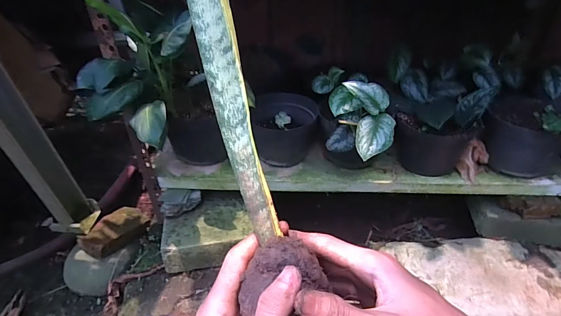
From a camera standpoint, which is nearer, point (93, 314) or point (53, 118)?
point (93, 314)

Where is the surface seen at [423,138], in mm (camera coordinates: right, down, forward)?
(322, -45, 784)

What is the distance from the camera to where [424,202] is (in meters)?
1.027

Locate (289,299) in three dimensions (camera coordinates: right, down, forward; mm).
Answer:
(5, 80, 198)

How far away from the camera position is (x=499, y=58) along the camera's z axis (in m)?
0.860

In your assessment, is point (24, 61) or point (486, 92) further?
point (24, 61)

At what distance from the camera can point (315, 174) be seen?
2.759 feet

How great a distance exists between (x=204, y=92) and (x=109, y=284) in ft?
1.651

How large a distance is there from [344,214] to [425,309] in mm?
943

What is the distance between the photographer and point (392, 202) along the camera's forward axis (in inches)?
41.81

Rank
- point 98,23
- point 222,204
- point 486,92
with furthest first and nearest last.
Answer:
point 222,204 > point 486,92 > point 98,23

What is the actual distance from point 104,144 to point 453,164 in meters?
1.136

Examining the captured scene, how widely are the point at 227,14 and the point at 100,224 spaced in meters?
0.805

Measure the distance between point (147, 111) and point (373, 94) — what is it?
0.394m

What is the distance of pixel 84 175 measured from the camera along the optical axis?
1176 millimetres

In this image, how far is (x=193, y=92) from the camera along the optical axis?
83.2cm

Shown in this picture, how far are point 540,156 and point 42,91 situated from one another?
1.369 meters

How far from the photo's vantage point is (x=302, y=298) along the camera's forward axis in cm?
19.8

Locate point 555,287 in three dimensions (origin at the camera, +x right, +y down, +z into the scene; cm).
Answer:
(59.9, 28.1, 76.0)

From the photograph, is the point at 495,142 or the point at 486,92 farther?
the point at 495,142

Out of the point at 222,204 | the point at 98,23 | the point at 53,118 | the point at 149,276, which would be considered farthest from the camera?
the point at 53,118

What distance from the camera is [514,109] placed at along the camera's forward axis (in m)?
0.852

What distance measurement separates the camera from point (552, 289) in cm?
75.6
